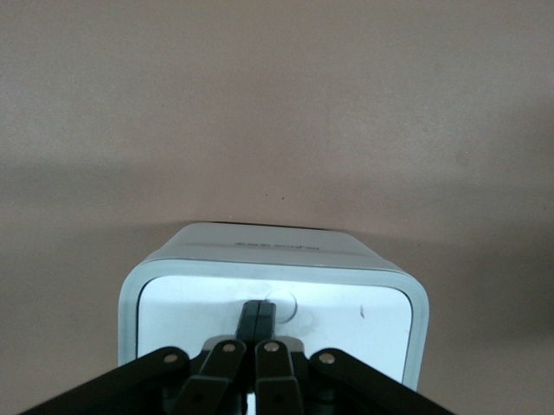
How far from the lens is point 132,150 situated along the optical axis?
254 millimetres

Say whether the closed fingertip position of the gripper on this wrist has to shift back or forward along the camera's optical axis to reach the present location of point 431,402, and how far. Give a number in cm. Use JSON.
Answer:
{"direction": "back", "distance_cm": 7.3}

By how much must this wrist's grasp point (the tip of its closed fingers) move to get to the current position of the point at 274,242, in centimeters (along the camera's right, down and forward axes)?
(0.7, -4.3, 4.1)

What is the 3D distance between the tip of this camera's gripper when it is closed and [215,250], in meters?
0.05

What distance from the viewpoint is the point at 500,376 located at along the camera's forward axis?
0.30 metres

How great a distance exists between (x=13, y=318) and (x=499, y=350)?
1.370 ft

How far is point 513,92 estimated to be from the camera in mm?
265

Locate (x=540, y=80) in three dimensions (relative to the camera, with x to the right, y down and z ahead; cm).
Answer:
(20.7, -10.4, 26.5)

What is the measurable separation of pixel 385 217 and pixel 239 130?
137 millimetres

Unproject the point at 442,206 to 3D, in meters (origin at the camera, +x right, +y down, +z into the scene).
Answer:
(0.135, -0.004, 0.276)

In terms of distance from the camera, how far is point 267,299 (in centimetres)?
15.6

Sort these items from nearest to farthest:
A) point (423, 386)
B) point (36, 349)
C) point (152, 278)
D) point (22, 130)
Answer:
point (152, 278)
point (22, 130)
point (36, 349)
point (423, 386)

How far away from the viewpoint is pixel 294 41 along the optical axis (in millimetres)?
249

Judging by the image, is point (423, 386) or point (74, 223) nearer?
point (74, 223)

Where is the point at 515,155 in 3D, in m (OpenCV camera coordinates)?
(0.193, -0.046, 0.273)

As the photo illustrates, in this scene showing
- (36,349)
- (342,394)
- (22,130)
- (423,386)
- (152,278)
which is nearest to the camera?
(342,394)

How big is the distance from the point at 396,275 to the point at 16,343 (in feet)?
0.99

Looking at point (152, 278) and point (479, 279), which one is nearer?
point (152, 278)

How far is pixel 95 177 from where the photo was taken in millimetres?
256

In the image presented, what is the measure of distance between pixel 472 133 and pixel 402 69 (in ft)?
0.25

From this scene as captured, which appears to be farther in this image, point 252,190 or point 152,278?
point 252,190

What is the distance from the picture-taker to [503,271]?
28.9cm

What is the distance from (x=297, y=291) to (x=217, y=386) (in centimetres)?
7.0

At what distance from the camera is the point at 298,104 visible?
256 millimetres

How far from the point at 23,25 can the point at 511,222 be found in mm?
405

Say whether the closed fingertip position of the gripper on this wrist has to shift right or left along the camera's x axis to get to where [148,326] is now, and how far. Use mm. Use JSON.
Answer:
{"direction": "left", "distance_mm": 50}

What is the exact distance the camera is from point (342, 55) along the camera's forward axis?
25.3cm
